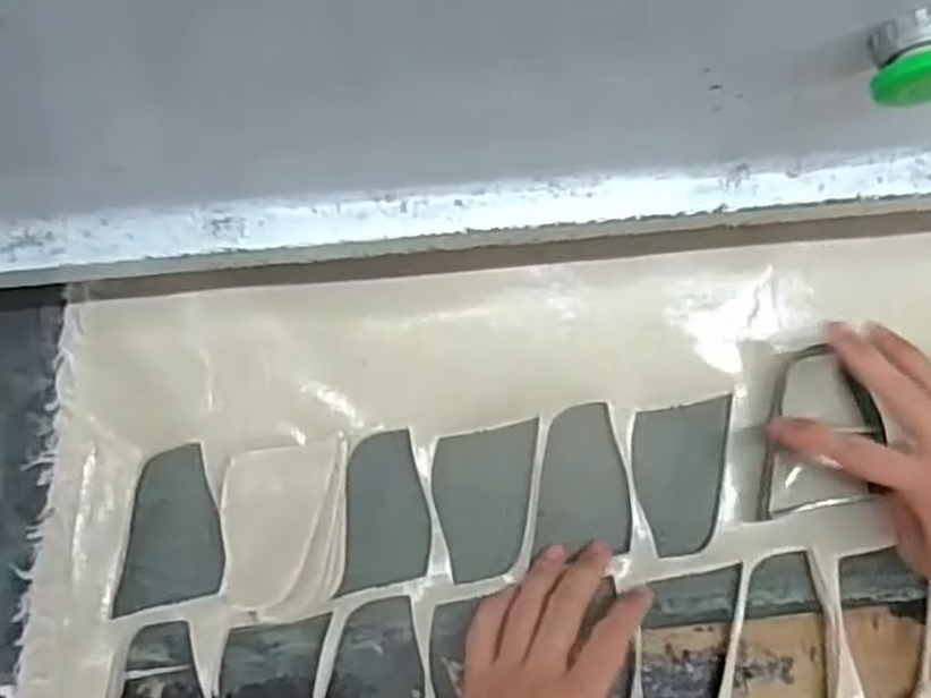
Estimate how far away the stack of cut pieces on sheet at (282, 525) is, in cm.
50.7
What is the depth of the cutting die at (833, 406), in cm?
51.4
